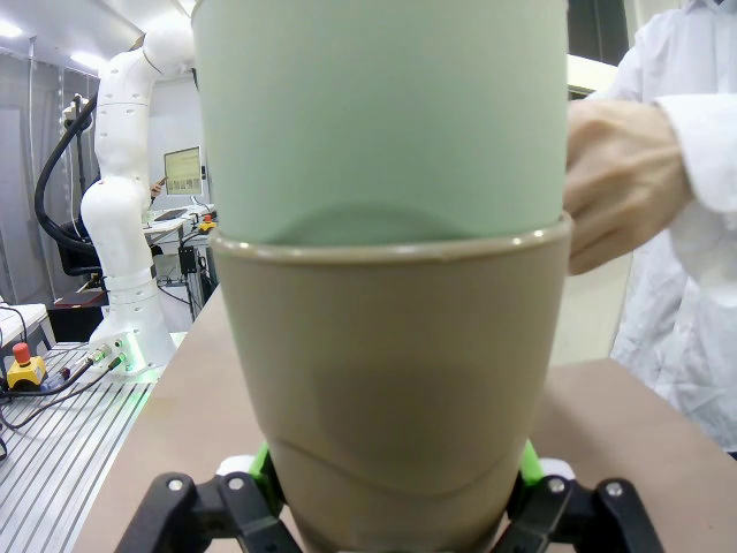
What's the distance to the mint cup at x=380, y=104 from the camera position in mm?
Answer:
Roughly 51 mm.
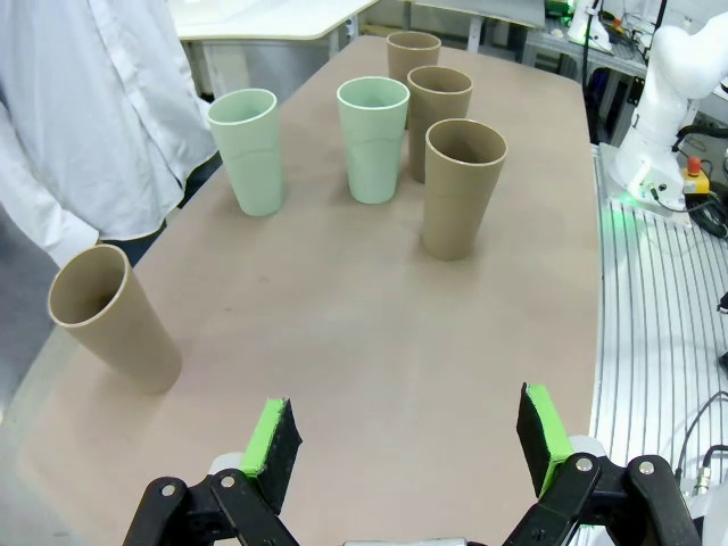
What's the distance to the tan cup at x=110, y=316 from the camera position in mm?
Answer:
Roughly 288 mm.
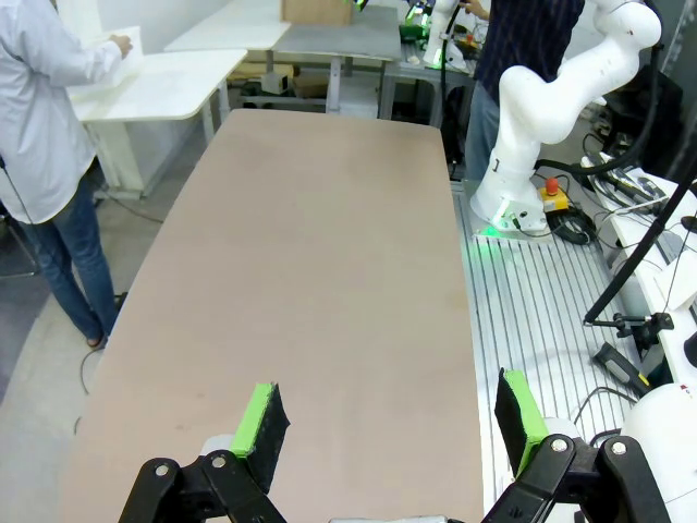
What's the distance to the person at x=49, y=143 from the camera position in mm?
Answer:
Roughly 771 mm.
